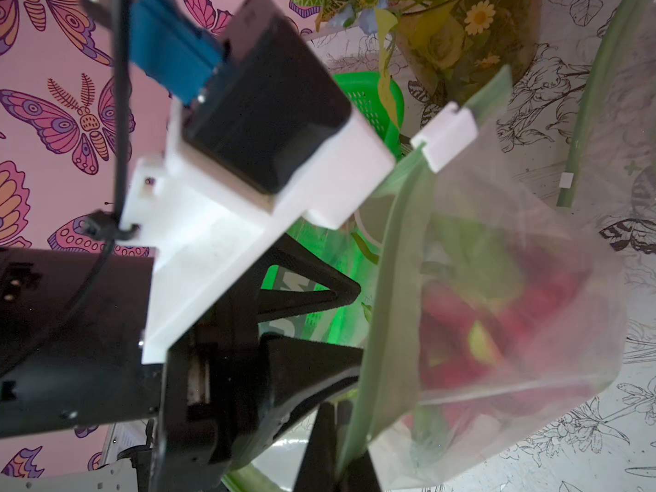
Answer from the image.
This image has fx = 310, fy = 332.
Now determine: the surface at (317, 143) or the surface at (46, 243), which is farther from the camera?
The surface at (46, 243) is deeper.
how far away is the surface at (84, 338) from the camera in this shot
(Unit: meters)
The camera is 0.096 meters from the surface at (84, 338).
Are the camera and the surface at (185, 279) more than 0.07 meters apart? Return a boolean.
True
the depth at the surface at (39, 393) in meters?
Estimated at 0.091 meters.
